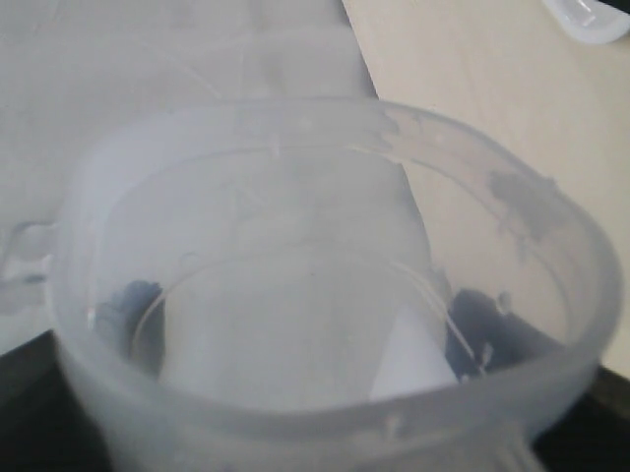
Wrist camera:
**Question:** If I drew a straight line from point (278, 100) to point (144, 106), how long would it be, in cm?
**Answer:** 14.6 cm.

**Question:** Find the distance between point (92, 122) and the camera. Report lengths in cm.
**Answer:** 51.9 cm.

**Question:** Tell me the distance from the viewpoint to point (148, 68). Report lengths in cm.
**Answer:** 56.0 cm.

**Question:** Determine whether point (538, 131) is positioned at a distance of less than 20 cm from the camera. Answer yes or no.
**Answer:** No.

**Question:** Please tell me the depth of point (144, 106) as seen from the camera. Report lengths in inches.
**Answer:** 21.0 in.

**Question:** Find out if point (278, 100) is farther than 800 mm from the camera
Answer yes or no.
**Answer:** No.

